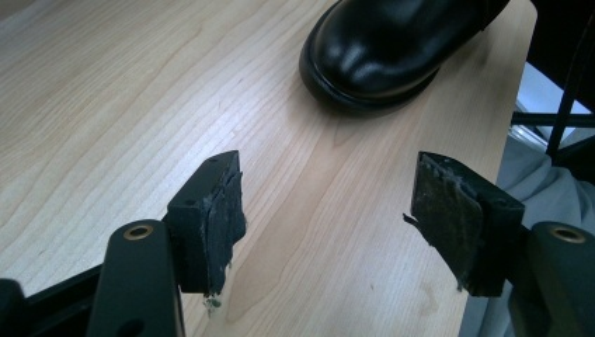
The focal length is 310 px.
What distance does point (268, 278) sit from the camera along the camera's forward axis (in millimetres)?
170

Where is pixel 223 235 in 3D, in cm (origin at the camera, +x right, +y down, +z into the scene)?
(-2.0, 1.8, 8.4)

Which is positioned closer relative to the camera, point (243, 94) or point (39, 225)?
point (39, 225)

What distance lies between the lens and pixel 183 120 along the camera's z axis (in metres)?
0.191

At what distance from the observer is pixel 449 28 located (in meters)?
0.208

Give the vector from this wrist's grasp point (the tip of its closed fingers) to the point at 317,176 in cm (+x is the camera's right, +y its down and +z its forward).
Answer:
(0.3, 0.3, 9.1)

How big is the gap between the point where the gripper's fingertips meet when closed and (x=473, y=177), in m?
0.051

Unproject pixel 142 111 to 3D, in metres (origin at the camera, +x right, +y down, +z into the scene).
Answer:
(-0.095, -0.035, 0.185)

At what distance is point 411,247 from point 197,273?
0.165 metres

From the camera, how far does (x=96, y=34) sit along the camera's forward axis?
0.196 meters

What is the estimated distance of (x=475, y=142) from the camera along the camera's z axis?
25.6cm

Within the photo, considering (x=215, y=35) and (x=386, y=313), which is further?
(x=215, y=35)

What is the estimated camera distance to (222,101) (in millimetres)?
203

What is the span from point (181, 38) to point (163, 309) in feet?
0.682

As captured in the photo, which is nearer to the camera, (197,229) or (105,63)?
(197,229)

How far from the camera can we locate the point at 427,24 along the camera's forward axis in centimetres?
20.2

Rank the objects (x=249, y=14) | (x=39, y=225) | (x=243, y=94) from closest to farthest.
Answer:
(x=39, y=225), (x=243, y=94), (x=249, y=14)

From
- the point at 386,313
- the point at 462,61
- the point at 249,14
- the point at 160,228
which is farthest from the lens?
the point at 462,61

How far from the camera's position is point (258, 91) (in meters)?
0.214

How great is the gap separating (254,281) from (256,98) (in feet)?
0.391

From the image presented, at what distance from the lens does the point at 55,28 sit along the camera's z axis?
0.622 ft

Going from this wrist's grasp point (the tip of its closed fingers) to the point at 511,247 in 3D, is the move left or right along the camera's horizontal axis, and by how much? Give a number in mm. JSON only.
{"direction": "right", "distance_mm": 36}

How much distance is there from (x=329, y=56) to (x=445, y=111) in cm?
13.0

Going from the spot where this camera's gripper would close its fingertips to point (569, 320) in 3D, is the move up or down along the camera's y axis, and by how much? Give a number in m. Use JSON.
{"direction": "down", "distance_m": 0.022}

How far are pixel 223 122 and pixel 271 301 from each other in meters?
0.112

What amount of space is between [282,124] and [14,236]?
154 mm

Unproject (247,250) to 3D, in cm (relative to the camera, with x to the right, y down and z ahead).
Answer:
(-2.8, 4.6, 17.2)
